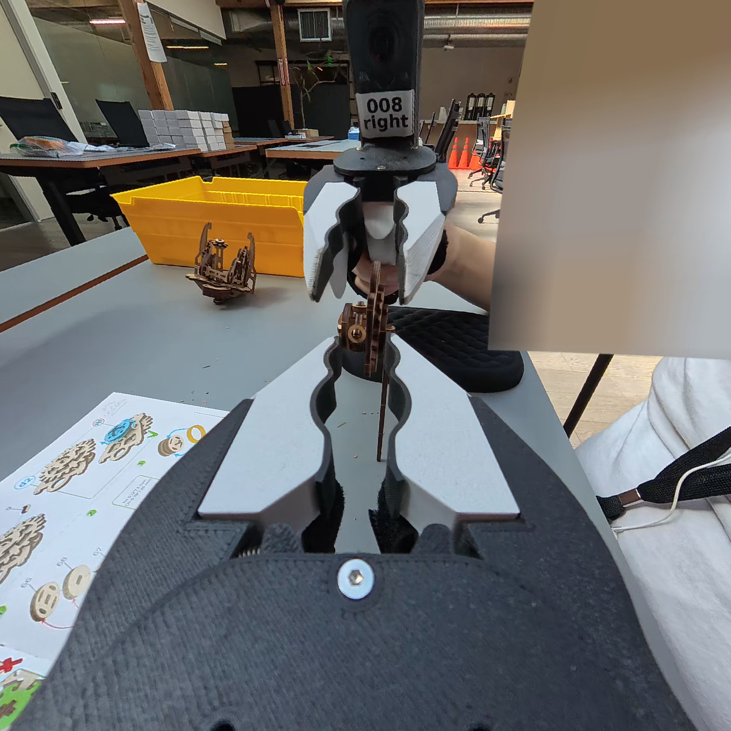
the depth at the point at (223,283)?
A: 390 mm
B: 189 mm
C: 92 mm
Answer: A
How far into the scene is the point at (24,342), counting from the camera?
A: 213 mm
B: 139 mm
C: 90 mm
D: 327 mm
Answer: D
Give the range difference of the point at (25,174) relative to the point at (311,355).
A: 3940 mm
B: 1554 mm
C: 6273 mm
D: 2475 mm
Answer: B
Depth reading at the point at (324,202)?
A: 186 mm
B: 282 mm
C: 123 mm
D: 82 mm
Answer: A
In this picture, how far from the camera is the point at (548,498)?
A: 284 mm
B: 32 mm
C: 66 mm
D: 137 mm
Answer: C
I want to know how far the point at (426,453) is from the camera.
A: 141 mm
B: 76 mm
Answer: B
